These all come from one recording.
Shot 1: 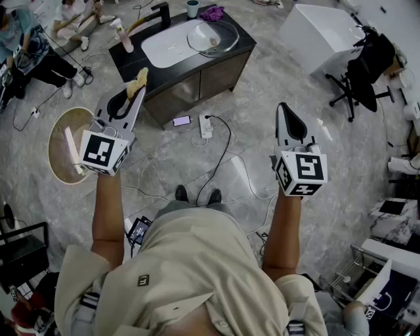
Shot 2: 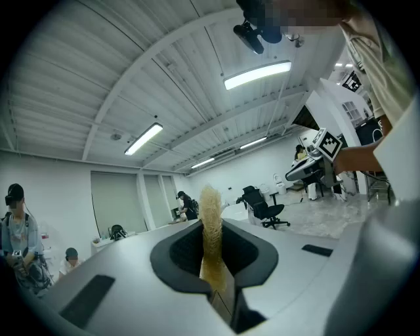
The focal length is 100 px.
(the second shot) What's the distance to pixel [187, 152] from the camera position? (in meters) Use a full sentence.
The estimated depth of pixel [187, 152] from the camera is 3.65 metres.
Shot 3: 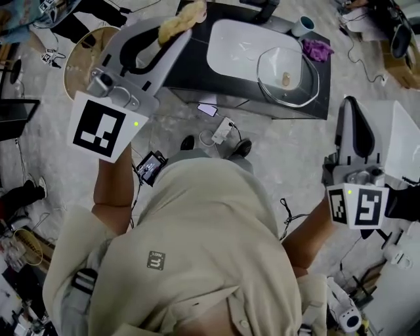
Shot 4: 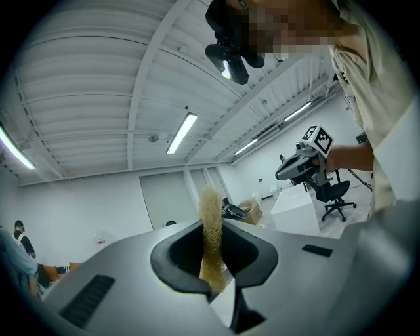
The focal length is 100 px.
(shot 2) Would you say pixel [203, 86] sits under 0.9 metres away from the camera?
no
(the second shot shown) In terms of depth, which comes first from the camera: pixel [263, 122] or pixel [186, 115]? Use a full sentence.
Depth-wise, of pixel [263, 122] and pixel [186, 115], the nearer is pixel [186, 115].
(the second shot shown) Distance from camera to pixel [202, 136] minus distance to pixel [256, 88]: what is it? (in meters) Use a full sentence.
The depth offset of pixel [202, 136] relative to pixel [256, 88] is 1.30 metres.
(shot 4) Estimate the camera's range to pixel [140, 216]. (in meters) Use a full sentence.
The distance between the camera and pixel [140, 216] comes out to 2.10 metres.
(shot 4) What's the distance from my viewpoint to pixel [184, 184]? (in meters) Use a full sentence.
The distance from the camera to pixel [184, 184] is 3.50 metres.
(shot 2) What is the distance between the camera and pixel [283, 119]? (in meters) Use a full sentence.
The depth at pixel [283, 119] is 2.94 metres.
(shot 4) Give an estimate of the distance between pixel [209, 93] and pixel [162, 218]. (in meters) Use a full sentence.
The actual distance between pixel [209, 93] and pixel [162, 218] is close to 3.27 metres.
